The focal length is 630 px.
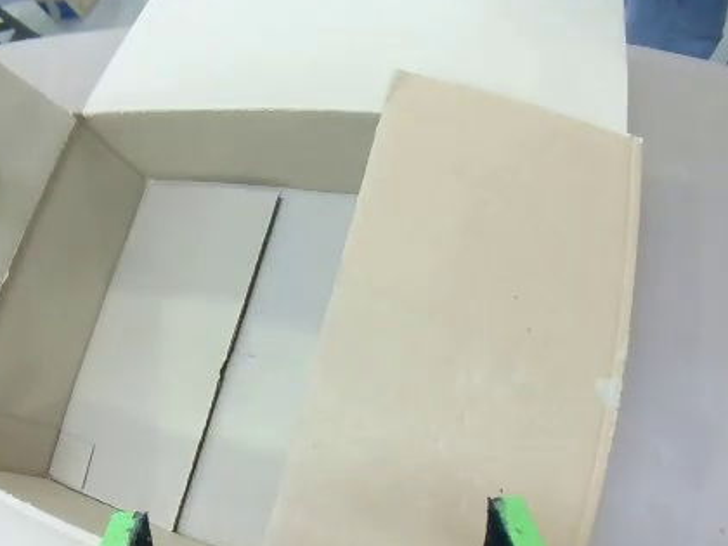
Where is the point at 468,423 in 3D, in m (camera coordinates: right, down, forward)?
(0.040, 0.056, 0.229)

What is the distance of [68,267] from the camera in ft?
1.315

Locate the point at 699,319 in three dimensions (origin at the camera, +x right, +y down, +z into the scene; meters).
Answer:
(0.202, 0.023, 0.339)

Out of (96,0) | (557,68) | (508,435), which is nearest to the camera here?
(508,435)

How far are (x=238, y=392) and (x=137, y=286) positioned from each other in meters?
0.118

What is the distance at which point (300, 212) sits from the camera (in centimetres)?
42.6

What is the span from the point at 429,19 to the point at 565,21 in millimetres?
80

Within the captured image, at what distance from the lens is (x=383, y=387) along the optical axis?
9.18 inches

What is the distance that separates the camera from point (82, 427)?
1.324 ft

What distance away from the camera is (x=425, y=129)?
0.269m

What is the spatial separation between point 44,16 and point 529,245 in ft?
7.936

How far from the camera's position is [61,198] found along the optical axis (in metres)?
0.387

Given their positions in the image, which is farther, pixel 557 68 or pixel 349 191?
pixel 349 191

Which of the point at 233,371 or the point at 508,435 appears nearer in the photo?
the point at 508,435

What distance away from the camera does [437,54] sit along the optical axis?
1.095 feet

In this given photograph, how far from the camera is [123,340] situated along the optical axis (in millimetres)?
421

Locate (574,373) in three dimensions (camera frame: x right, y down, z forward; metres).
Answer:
(0.084, 0.038, 0.238)

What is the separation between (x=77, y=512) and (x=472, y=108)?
304mm

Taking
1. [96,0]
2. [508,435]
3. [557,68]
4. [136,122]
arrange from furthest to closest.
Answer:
1. [96,0]
2. [136,122]
3. [557,68]
4. [508,435]

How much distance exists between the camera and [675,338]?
1.111ft

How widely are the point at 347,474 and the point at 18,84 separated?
12.11 inches

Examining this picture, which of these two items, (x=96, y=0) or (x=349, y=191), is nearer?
(x=349, y=191)

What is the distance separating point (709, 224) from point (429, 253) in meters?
0.224
